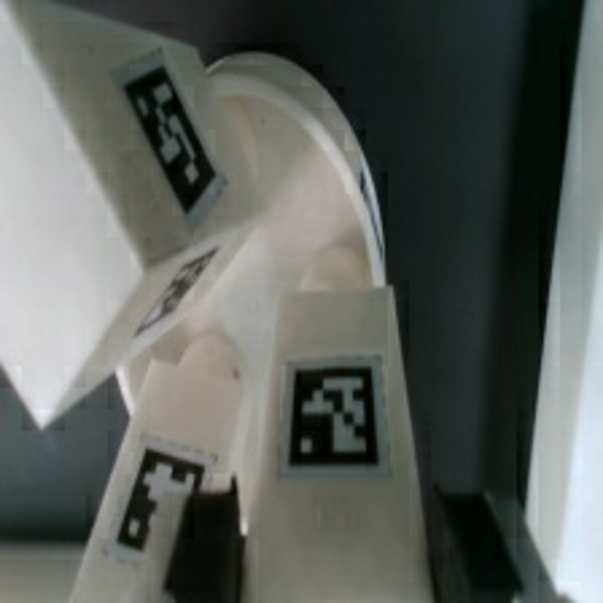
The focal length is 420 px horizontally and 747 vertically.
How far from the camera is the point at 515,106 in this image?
14.8 centimetres

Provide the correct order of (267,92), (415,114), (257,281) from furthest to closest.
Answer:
(415,114)
(257,281)
(267,92)

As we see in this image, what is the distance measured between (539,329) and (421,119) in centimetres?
6.6

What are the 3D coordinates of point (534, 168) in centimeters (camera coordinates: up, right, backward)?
(2.6, 8.1, -15.2)

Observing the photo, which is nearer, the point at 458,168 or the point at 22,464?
the point at 458,168

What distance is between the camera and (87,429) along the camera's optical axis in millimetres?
208

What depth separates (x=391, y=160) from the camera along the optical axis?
15.9cm

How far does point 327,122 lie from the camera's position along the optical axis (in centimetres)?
11.1

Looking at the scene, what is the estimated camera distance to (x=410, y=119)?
154 millimetres

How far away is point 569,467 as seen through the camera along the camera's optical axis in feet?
0.464

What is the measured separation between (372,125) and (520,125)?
0.167ft

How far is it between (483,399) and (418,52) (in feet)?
0.272

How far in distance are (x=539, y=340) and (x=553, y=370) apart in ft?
0.039

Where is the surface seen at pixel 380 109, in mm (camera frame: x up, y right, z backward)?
(38, 27, -155)

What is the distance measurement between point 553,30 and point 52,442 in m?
0.239

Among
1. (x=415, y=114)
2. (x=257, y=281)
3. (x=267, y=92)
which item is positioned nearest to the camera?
(x=267, y=92)

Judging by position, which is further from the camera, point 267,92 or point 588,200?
point 588,200

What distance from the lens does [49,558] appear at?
0.217 m

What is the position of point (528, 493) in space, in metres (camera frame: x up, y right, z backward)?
(-0.045, 0.091, -0.175)

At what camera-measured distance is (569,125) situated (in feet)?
0.481

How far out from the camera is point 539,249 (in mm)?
158

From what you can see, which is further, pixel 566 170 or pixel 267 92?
pixel 566 170

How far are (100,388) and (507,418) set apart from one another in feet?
0.595
